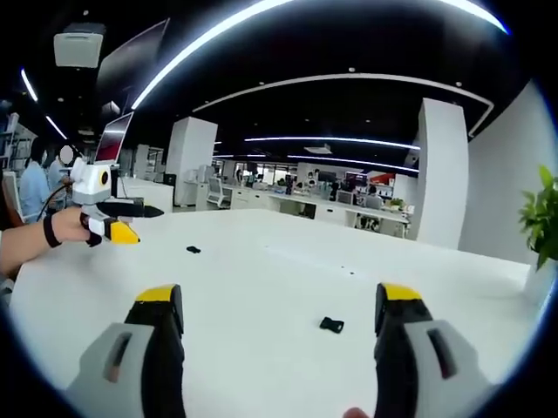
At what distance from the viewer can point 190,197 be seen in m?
4.565

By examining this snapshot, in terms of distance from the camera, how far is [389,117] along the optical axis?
9.560 feet

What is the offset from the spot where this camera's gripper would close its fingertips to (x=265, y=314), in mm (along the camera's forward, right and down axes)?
(89, -29, 87)

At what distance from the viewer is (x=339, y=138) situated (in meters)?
4.302

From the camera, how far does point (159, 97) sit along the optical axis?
10.279 ft

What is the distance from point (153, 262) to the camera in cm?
28.3

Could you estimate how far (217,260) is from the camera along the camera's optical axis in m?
0.357

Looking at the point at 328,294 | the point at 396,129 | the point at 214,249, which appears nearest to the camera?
the point at 328,294

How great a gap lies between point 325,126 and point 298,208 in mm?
2353

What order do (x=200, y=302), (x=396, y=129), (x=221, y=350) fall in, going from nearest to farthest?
(x=221, y=350) → (x=200, y=302) → (x=396, y=129)

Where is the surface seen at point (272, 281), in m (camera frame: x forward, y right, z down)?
(0.307, -0.011, 0.130)

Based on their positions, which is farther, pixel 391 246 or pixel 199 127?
pixel 199 127

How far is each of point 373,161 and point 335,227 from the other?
4.510 meters

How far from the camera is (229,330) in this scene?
0.178 meters

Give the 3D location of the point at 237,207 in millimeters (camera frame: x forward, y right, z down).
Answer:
(3290, -742, -10)

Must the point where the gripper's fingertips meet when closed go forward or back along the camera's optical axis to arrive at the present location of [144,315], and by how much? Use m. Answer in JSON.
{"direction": "back", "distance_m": 0.068}

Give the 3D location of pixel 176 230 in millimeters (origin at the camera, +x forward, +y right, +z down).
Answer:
(495, -309, 67)

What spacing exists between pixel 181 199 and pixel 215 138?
6.803ft

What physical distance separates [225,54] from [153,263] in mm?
3079

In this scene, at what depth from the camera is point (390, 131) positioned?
11.265 ft

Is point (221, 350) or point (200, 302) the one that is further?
point (200, 302)

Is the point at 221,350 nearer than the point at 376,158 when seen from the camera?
Yes

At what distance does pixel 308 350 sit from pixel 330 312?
8.2cm

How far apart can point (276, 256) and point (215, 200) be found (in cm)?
336.0

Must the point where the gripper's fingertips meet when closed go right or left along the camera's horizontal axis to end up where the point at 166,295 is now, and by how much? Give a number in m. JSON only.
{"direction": "left", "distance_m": 0.075}

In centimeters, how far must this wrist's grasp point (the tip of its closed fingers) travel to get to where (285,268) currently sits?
24.9

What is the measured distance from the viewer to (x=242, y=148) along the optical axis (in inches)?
197.23
